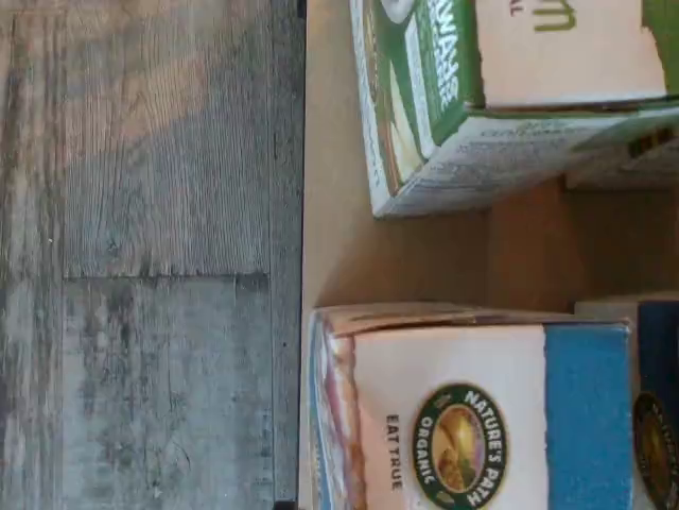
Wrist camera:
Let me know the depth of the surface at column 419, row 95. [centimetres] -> about 18 centimeters
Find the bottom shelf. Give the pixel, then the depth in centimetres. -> column 328, row 244, 34 centimeters
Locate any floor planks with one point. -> column 138, row 256
